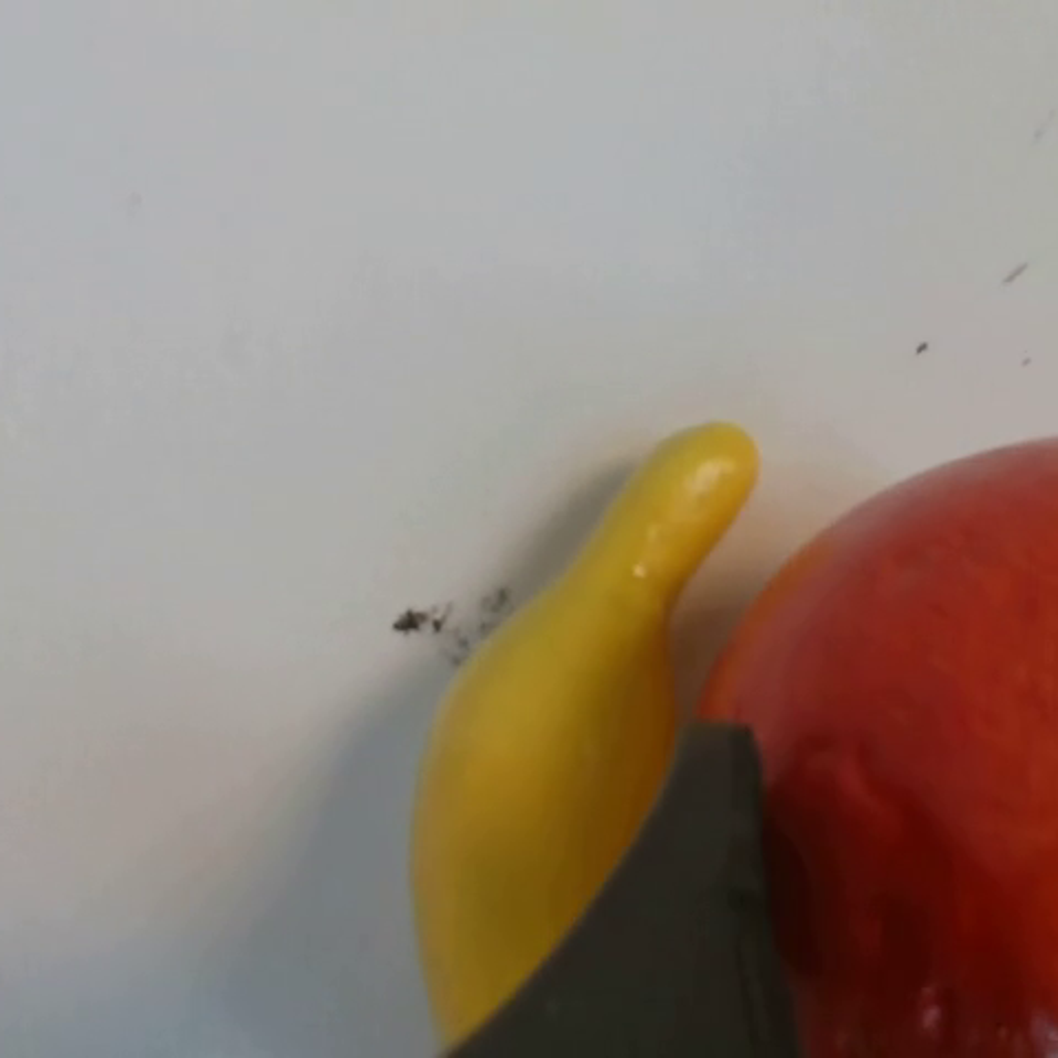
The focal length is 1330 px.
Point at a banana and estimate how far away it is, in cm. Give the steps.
Location: (549, 748)
Edge pixels: (425, 979), (724, 424)
Size in pixels = √((724 − 425)² + (979 − 424)²) = 630 px
Real size ≈ 7.3 cm
Distance from the camera = focal length × real size / size in pixels = 1330 × 7.3 / 630 = 15.4 cm
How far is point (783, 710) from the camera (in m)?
0.105
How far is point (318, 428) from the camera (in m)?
0.184
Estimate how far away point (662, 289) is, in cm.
18.3
